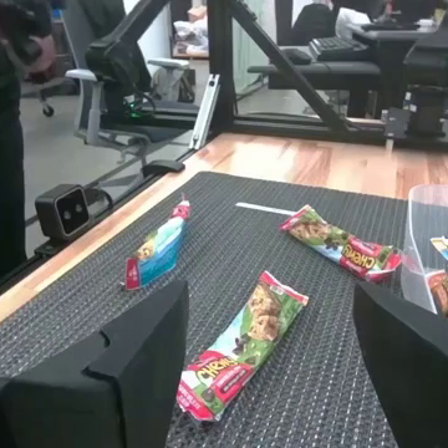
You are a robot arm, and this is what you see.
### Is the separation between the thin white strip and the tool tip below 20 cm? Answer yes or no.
No

